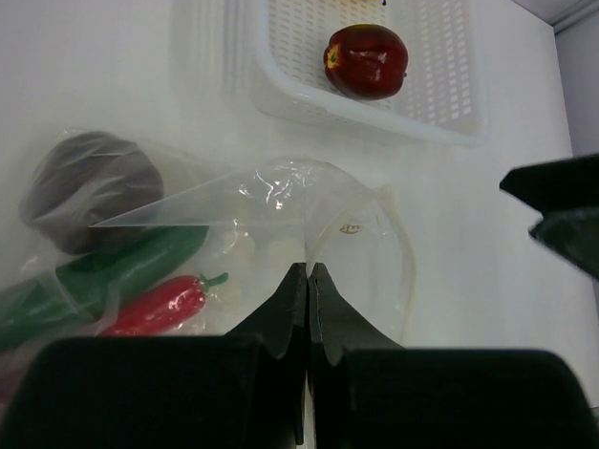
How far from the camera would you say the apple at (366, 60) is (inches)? roughly 14.5 in
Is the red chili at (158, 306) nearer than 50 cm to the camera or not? yes
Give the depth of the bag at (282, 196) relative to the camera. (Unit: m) roughly 0.372 m
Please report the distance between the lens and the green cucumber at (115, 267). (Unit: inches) roughly 10.5 in
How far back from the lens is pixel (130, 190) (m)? roughly 0.279 m
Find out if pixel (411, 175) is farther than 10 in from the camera yes
